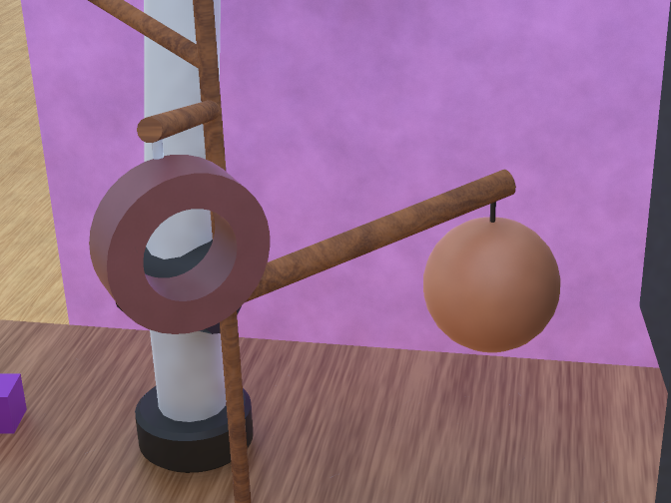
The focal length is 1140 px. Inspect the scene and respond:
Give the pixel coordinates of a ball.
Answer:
(491, 284)

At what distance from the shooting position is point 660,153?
748 millimetres

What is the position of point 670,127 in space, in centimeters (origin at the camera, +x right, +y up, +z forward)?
(20.9, 7.7, 71.7)

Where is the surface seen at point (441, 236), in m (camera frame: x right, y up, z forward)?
(0.111, 0.016, 1.192)

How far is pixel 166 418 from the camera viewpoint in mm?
830

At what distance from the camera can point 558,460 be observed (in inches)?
32.75

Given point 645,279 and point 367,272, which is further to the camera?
point 367,272

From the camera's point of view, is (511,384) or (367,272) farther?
(367,272)

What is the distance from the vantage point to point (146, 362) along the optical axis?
0.97 meters

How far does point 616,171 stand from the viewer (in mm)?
1127

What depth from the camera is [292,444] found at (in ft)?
2.81

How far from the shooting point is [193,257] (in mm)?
768

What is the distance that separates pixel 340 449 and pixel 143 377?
0.642 feet

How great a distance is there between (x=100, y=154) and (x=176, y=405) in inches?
18.80

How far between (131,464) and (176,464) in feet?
0.13

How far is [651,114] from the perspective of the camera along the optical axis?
3.597ft

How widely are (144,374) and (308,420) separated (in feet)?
0.51

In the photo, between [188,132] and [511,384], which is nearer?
[188,132]
